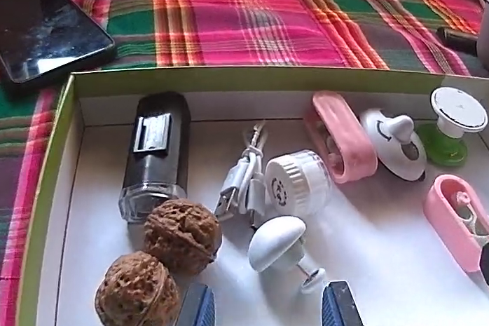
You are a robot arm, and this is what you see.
- If the gripper traveled in a straight line from the camera to each object, which trip would be longer, the white round gadget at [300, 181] or the dark phone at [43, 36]?
A. the white round gadget
B. the dark phone
- B. the dark phone
- To bring the camera into contact with one of the dark phone or the white round gadget, which needs less travel?
A. the white round gadget
B. the dark phone
- A. the white round gadget
- Treated as a south-up map, would the dark phone lie to the south of the white round gadget?
A. no
B. yes
- B. yes
- If we want the dark phone and the white round gadget less likely to touch, which way should the dark phone be nudged sideways in the picture, left or right?
A. left
B. right
- A. left
- To push the pink clip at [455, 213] away from the dark phone, which side of the pink clip does my hand go on, left or right, from the camera's view?
A. right
B. left
- B. left
- From the camera's viewpoint, would 'go left of the white round gadget' be a good hint for finding the pink clip?
A. yes
B. no
- B. no
